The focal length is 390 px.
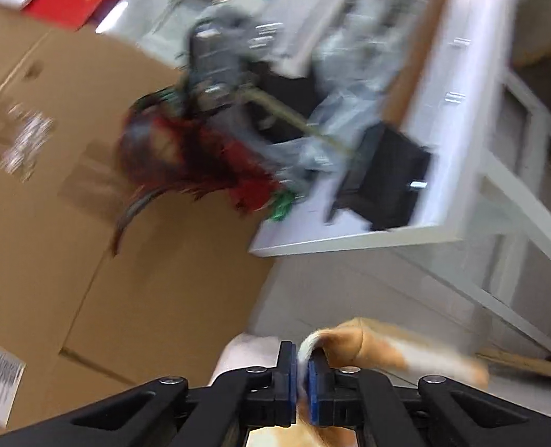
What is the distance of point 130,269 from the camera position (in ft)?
1.226

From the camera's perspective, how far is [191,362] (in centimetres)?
38.3

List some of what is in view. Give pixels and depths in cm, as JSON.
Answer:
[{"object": "white desk", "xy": [447, 136], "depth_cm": 16.8}]

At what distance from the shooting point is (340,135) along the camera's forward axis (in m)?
0.268

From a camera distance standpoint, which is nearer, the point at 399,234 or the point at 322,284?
the point at 399,234

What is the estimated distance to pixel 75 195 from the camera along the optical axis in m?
0.365

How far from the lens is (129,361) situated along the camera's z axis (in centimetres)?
36.0

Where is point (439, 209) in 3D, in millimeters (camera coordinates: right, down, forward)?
(69, -7, 153)

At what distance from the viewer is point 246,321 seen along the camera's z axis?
0.411 meters

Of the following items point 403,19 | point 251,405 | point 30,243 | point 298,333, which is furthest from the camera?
point 298,333

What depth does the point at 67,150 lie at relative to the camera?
1.209ft

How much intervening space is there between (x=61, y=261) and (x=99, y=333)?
81 millimetres

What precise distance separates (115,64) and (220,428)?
17.47 inches

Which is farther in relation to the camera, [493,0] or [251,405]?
[493,0]

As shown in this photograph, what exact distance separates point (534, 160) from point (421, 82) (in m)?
0.580

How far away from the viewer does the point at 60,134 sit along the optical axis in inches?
14.51

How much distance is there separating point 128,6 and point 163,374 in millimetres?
469

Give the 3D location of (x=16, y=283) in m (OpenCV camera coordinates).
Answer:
(-0.262, 0.052, 0.327)
